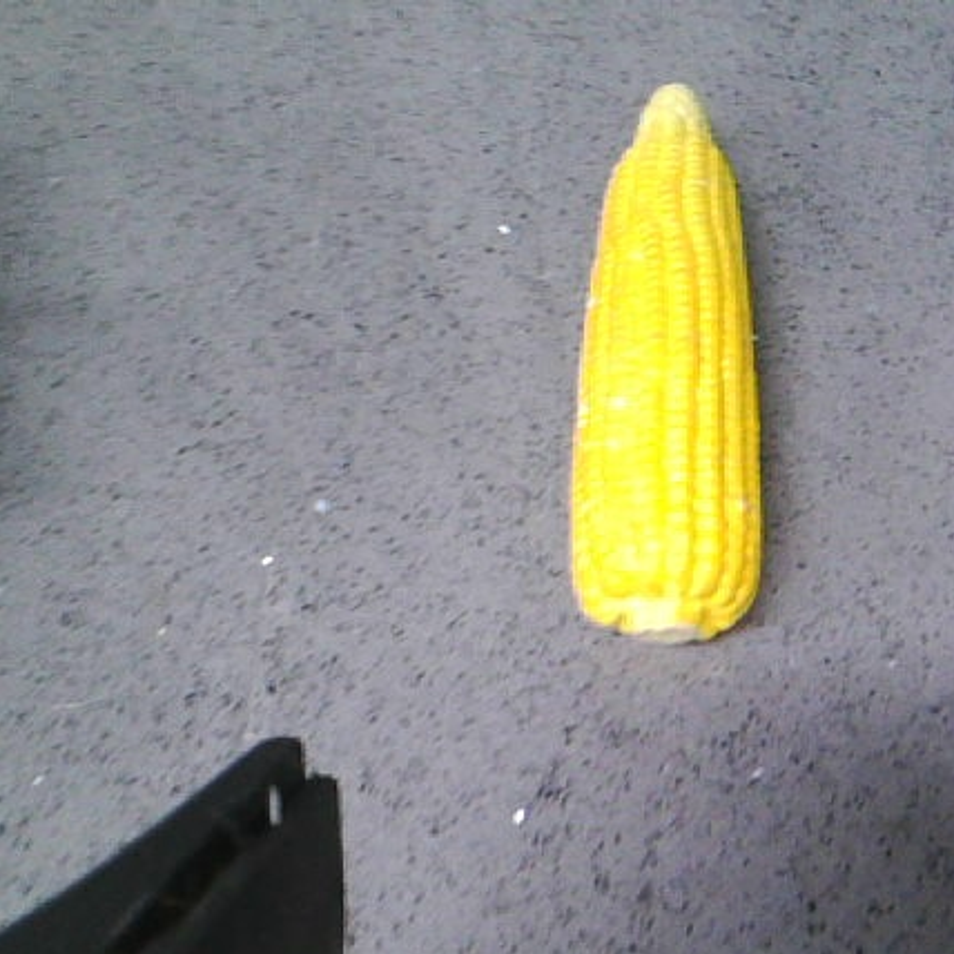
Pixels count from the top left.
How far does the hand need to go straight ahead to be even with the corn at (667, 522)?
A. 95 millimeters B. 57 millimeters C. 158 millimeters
C.
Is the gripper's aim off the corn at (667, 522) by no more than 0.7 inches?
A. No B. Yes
A.
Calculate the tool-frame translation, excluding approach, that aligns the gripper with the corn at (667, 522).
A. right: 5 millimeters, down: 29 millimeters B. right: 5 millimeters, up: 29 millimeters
A.
